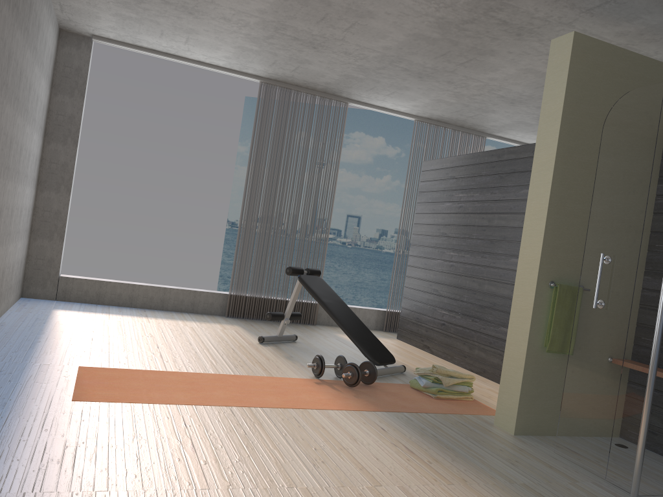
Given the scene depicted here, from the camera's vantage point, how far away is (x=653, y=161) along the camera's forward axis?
9.53ft

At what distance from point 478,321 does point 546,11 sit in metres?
2.77

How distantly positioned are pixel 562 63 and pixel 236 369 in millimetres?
3010

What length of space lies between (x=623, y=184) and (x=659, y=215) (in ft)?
0.95

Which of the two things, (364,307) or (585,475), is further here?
(364,307)

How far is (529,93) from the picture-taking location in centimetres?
568

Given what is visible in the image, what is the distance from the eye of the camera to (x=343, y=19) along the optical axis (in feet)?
14.8

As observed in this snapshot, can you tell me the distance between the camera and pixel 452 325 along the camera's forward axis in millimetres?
5830

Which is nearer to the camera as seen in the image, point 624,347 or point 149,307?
point 624,347

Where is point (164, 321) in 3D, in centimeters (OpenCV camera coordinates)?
(-166, 73, 573)

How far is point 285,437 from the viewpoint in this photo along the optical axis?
290cm

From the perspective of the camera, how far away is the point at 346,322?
493cm

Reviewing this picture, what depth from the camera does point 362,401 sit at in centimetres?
380

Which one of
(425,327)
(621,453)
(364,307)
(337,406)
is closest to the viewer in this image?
(621,453)

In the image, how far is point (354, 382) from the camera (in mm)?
4076

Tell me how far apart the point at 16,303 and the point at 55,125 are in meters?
1.85

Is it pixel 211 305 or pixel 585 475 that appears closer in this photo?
pixel 585 475

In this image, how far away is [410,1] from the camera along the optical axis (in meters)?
4.02

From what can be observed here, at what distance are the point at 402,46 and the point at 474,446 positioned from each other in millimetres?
3307

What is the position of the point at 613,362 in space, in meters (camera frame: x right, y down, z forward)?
(1.46, 0.59, 2.97)

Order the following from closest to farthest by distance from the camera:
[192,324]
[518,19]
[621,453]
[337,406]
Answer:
[621,453] < [337,406] < [518,19] < [192,324]

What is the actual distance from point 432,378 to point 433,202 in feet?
9.06

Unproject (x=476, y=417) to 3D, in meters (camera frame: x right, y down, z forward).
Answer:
(0.97, 1.13, 3.82)
